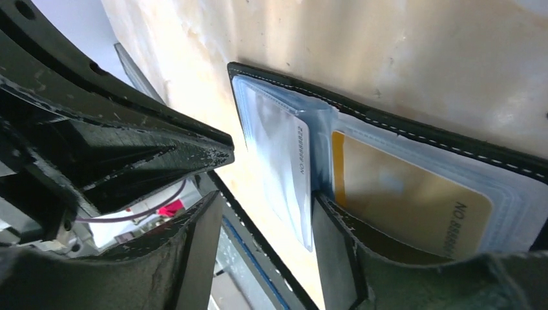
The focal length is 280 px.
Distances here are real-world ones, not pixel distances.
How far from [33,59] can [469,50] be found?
0.479ft

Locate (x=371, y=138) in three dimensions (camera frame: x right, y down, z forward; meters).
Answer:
(0.033, -0.006, 0.093)

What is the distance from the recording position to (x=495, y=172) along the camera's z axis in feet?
0.23

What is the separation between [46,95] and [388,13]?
4.81 inches

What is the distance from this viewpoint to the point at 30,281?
0.04 metres

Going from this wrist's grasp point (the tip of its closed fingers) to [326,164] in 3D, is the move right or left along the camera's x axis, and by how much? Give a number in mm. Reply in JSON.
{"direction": "right", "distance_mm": 26}

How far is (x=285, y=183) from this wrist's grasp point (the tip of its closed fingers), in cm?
1.2

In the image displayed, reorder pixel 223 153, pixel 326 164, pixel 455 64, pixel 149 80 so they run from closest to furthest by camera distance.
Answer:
pixel 455 64, pixel 326 164, pixel 223 153, pixel 149 80

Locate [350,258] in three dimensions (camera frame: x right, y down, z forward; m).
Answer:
(0.022, 0.029, 0.080)

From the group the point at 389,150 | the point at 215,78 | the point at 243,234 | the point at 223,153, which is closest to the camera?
the point at 389,150

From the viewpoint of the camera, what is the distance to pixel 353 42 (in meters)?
0.09

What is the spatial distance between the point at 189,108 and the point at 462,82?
0.29 meters

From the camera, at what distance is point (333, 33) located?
0.10 metres

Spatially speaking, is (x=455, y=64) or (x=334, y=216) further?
(x=334, y=216)

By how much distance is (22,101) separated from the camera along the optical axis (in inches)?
4.23

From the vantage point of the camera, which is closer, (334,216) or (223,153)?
(334,216)

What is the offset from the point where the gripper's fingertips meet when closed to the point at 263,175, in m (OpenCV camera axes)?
(-0.003, -0.009, 0.031)

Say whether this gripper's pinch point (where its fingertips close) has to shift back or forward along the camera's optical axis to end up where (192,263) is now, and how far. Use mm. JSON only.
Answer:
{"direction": "back", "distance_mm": 57}

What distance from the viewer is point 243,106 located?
0.523 ft

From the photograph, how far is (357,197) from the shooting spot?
11.3 centimetres

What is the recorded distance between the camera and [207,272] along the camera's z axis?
11.5 cm

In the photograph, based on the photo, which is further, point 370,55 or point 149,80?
point 149,80

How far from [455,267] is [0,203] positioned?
0.525 ft

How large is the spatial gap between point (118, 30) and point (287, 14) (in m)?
0.51

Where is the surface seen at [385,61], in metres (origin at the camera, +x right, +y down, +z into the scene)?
(0.034, -0.029, 0.084)

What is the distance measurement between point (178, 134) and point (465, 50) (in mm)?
123

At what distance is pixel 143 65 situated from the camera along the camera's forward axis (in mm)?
442
